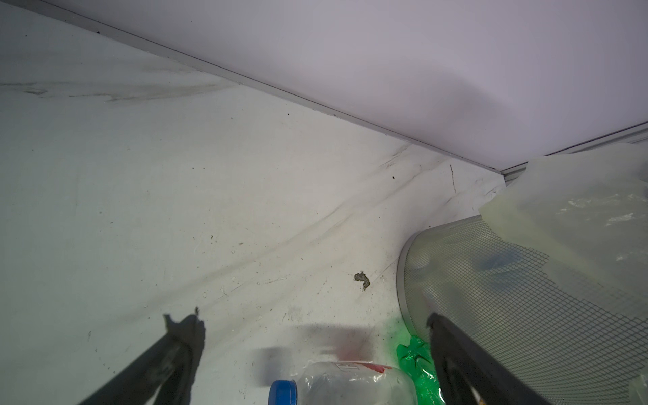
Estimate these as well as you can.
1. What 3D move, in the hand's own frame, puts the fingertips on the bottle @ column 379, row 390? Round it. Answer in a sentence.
The hand-frame displacement from the fingertips to the bottle @ column 379, row 390 is 0.07 metres to the right, 0.22 metres down and 0.08 metres forward.
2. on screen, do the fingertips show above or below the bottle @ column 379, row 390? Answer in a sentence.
In the picture, the fingertips are above the bottle @ column 379, row 390.
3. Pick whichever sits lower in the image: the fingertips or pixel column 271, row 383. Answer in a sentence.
Pixel column 271, row 383 is lower in the image.
